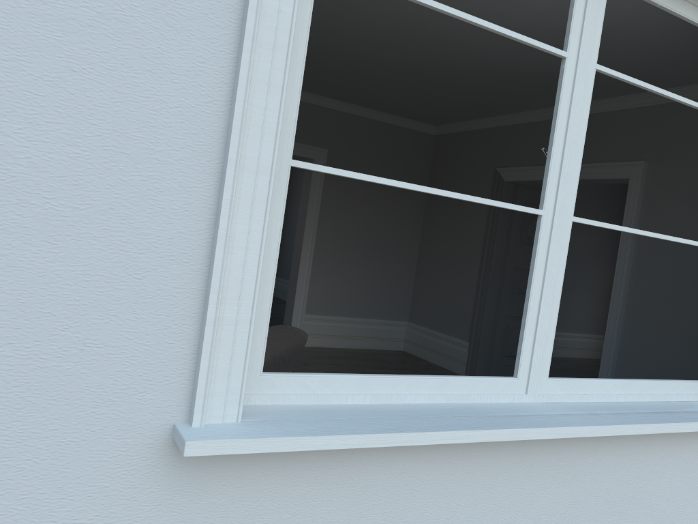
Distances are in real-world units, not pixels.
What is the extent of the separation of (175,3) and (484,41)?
3225 millimetres

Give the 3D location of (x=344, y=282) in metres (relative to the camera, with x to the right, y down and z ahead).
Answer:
(-0.05, 0.28, 6.95)

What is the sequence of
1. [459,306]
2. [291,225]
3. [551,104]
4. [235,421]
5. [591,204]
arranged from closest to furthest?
[235,421] < [551,104] < [459,306] < [591,204] < [291,225]

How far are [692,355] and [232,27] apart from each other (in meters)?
4.15

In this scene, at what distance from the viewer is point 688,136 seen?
4505 mm

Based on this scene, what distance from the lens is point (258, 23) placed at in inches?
56.4

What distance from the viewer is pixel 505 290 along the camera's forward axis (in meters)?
6.30

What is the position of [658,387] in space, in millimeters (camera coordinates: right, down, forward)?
(1303, 544, 2547)

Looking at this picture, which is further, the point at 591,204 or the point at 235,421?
the point at 591,204

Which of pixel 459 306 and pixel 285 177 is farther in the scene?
pixel 459 306

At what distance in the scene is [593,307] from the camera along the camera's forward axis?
8963mm

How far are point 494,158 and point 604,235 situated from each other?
349cm

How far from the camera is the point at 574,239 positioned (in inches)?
340

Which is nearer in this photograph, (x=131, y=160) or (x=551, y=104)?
(x=131, y=160)

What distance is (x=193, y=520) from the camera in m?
1.50

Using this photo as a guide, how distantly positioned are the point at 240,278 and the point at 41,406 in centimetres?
51

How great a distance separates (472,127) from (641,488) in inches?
195

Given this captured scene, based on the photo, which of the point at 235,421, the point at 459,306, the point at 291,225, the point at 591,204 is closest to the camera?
the point at 235,421

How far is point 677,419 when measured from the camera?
2.26 m

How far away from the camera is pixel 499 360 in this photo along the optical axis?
6.36 m

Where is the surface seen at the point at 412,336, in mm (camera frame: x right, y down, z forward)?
(756, 933, 7245)

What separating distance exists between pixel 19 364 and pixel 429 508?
4.03 feet

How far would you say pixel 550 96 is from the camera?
528 centimetres
